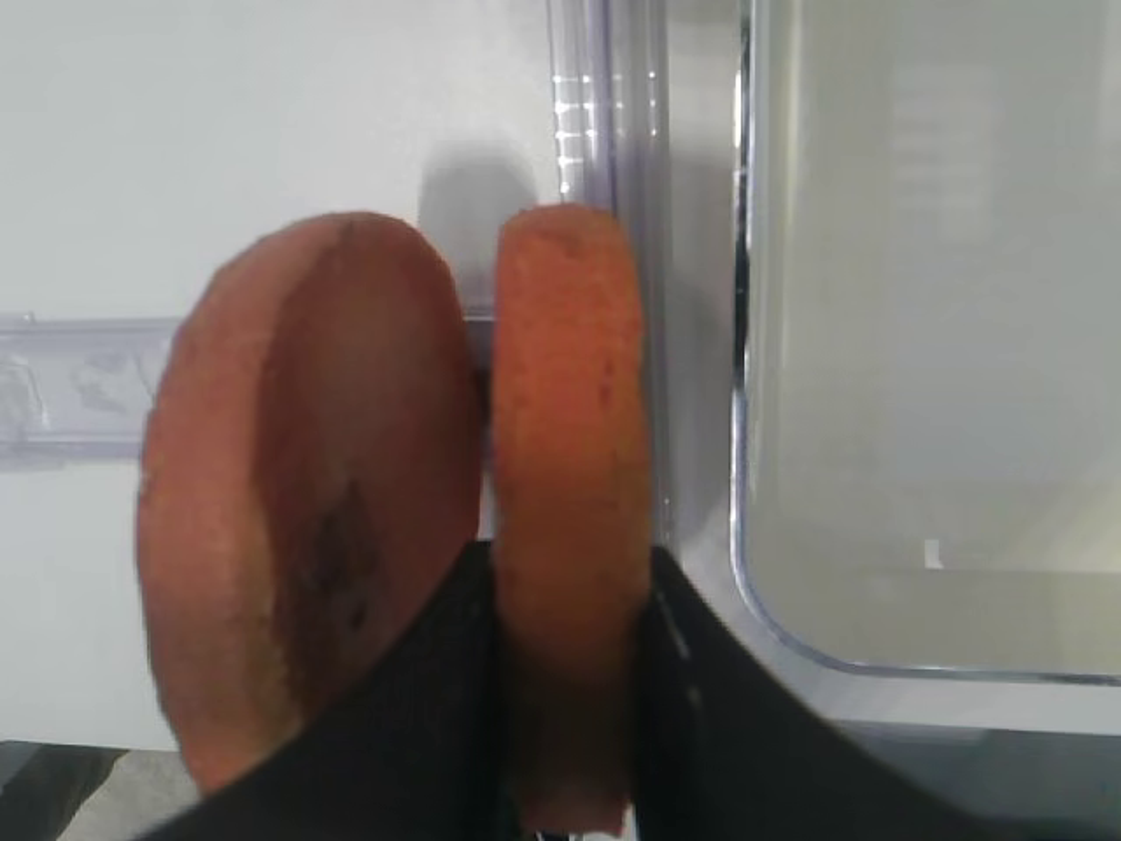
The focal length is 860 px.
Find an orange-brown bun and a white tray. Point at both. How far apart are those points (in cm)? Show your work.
Orange-brown bun: pixel (570, 388), depth ~ 9.3 cm
White tray: pixel (911, 316), depth ~ 17.4 cm
Offset in the image plane ~ 7.1 cm
Depth offset = 17.4 - 9.3 = 8.1 cm
Straight-line distance = sqrt(offset in the image plane**2 + depth offset**2) = sqrt(7.1**2 + 8.1**2) = 10.8 cm
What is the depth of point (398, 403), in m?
0.135
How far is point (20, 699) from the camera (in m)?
0.249
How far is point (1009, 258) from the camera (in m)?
0.167
